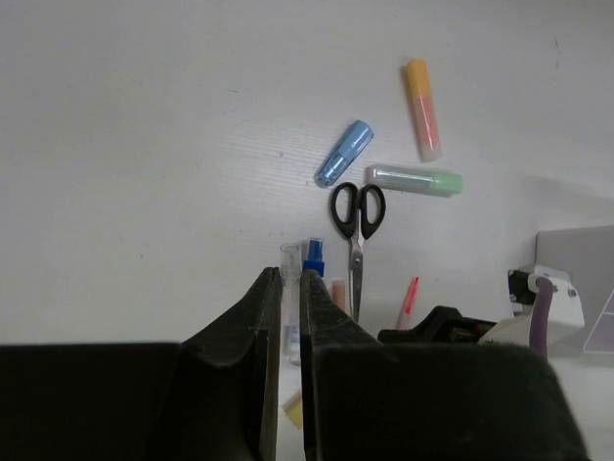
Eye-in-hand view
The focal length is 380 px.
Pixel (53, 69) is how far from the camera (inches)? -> 14 inches
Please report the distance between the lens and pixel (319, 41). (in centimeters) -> 43 centimeters
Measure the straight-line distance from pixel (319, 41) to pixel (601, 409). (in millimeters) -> 615 millimeters
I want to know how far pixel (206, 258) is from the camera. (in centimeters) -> 39 centimeters
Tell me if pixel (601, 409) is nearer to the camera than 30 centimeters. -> no
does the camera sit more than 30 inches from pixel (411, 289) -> no
